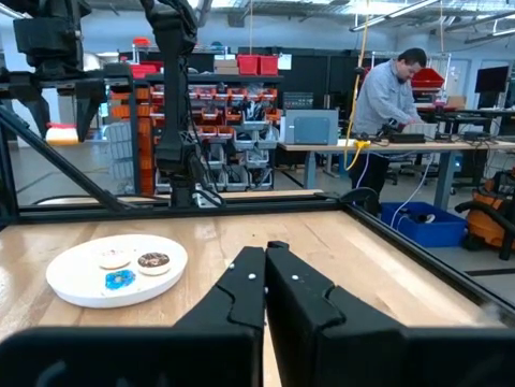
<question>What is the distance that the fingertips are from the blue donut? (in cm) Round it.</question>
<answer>40 cm.</answer>
